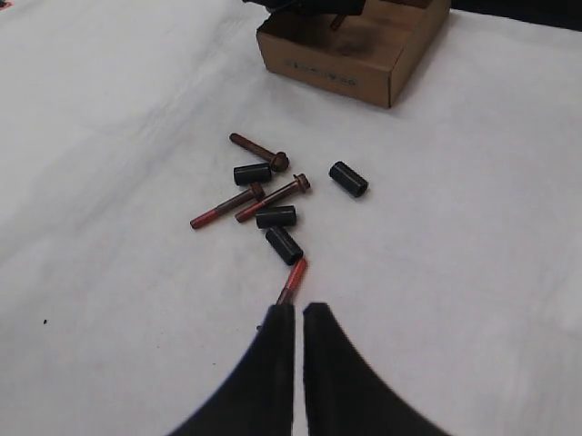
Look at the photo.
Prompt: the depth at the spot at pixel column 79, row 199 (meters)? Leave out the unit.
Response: 0.463

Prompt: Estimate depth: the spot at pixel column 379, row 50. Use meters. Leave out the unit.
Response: 0.482

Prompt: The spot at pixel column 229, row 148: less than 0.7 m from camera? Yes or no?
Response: Yes.

